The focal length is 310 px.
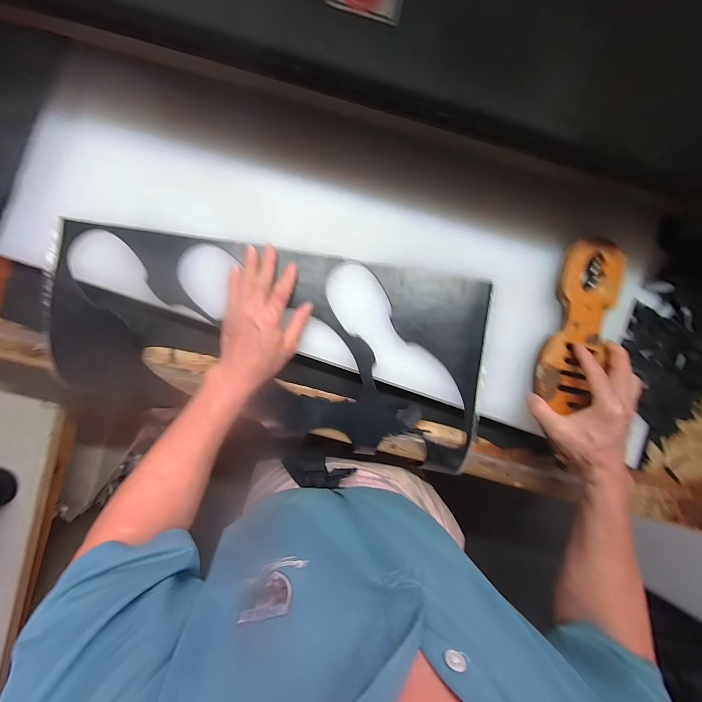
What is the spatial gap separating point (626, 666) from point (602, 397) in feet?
0.857

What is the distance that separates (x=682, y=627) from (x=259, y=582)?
1.521m

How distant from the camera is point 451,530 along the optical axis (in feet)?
1.700

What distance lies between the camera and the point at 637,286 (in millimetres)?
461

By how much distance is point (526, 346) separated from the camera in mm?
430

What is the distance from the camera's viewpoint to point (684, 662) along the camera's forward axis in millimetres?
946

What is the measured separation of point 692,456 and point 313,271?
0.671m

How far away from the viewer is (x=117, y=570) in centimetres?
26.3

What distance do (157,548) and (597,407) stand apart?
1.614ft

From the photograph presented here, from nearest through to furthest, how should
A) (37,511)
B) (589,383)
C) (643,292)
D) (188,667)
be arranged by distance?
1. (188,667)
2. (589,383)
3. (643,292)
4. (37,511)

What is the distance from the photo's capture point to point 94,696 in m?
0.180

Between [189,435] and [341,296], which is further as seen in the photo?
[341,296]

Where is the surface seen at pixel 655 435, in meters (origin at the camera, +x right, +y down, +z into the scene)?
(0.485, 0.135, 0.492)

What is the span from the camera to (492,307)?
0.440 meters

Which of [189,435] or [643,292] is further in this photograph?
[643,292]

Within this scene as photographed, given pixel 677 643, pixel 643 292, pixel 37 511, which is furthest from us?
pixel 677 643

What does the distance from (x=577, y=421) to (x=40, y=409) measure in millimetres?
920

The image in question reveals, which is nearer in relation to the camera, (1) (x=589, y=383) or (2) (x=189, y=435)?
(2) (x=189, y=435)

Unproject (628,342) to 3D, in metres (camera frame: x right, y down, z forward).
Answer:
(0.408, -0.013, 0.453)

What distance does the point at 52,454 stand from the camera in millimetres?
622

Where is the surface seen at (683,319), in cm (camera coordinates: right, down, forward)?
(49.1, -4.6, 45.5)

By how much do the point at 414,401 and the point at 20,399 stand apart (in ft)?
2.465

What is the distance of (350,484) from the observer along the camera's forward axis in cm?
45.1
